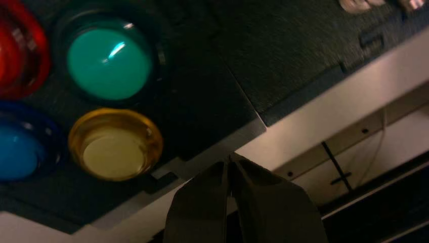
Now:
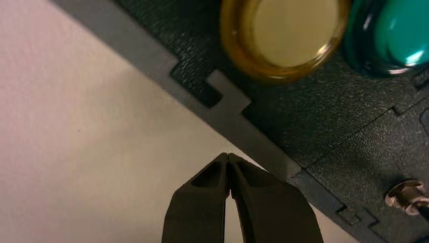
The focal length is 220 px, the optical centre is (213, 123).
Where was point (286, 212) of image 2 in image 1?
on the gripper
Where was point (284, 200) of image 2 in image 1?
on the gripper
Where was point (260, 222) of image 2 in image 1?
on the gripper
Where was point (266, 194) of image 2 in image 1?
on the gripper
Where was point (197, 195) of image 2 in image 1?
on the gripper
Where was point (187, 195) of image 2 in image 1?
on the gripper
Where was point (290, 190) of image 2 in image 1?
on the gripper
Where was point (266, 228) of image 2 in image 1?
on the gripper
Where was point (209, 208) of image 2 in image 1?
on the gripper
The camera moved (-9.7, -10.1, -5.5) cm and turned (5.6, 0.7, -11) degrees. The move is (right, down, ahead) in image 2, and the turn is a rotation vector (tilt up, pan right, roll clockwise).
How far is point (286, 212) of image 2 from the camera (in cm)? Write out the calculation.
Match in image 1: it moves with the camera, so can't triangulate
Depth by eye: about 7.1 cm
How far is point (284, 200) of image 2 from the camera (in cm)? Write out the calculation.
Match in image 1: it moves with the camera, so can't triangulate
Depth by eye: about 7.7 cm
